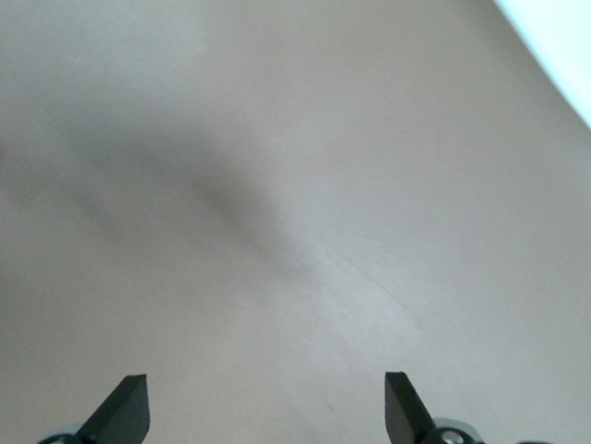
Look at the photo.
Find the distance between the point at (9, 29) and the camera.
0.290 m
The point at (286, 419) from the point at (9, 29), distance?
0.362 m
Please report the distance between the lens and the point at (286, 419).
0.325 m
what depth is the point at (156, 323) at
0.311 m
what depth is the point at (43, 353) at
0.304 m
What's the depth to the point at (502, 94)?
0.328 m
